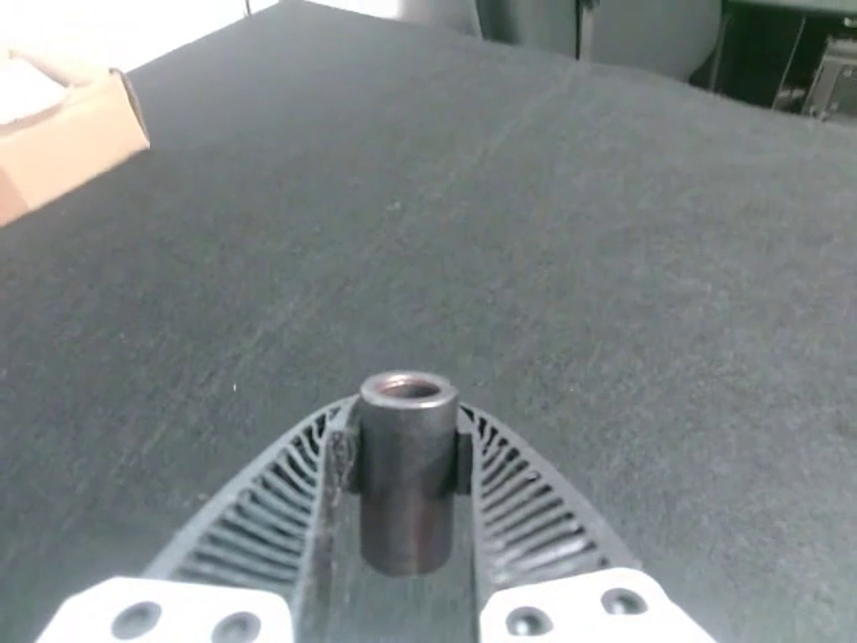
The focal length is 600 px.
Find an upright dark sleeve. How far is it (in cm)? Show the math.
Pixel: (406, 469)
Opposite edges: (407, 370), (407, 575)
Size in the image = 575 - 370 = 205 px
Actual size ≈ 4.2 cm
Distance = focal length · actual size / size in the image = 600 · 4.2 / 205 = 12.3 cm
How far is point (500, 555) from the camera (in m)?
0.088
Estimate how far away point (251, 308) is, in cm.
28.2
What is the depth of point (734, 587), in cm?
18.4
